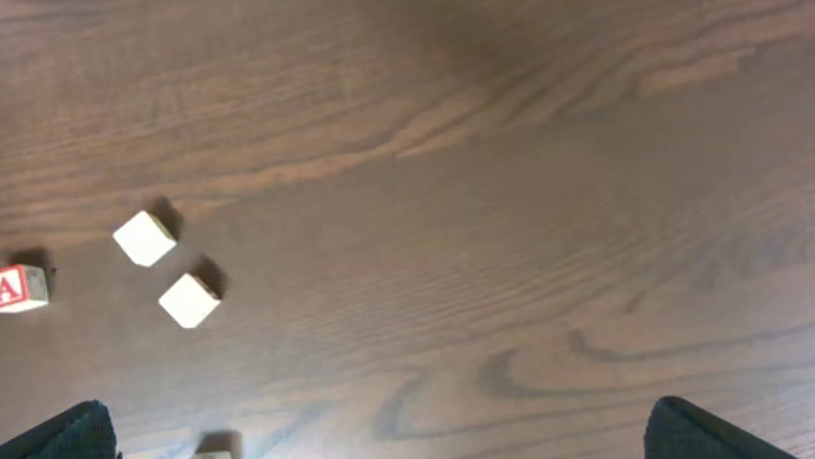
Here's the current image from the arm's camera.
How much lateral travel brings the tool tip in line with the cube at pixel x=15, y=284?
Left: 27.5 centimeters.

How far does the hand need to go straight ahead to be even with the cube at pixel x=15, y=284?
29.1 centimeters.

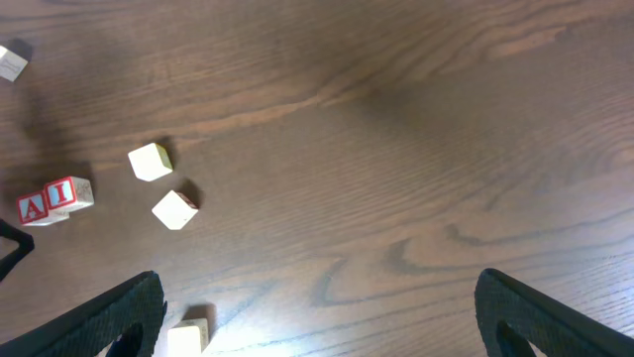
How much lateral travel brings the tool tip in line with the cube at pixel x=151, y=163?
Left: 17.8 centimeters.

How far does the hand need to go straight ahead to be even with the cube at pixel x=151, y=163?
24.9 centimeters.

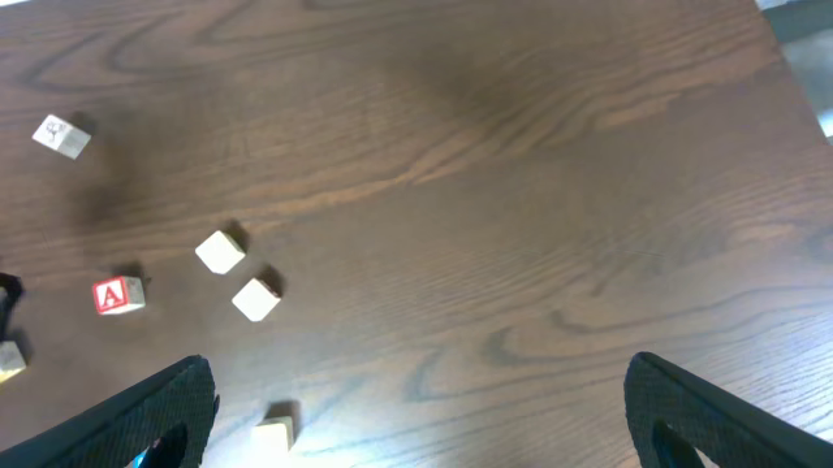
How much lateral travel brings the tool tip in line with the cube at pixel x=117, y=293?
Left: 29.1 centimeters.

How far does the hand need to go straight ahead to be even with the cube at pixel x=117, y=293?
27.4 centimeters.

